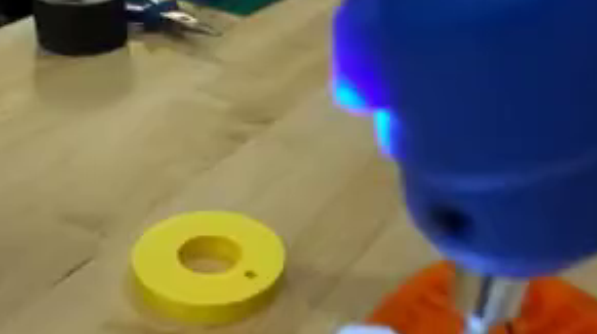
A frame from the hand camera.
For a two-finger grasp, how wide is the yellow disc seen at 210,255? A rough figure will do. 9 centimetres.
